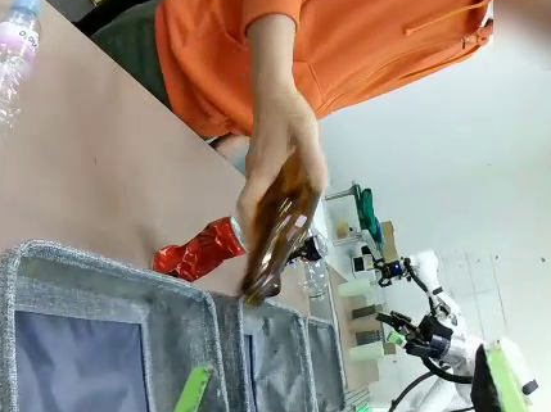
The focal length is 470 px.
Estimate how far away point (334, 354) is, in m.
1.101
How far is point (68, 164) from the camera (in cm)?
46.4
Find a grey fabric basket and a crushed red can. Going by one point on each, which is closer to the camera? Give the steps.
Grey fabric basket: pixel (41, 279), depth ≈ 37.3 cm
Crushed red can: pixel (186, 262), depth ≈ 57.0 cm
Comparison: 37.3 < 57.0
Answer: grey fabric basket
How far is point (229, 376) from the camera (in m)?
0.546
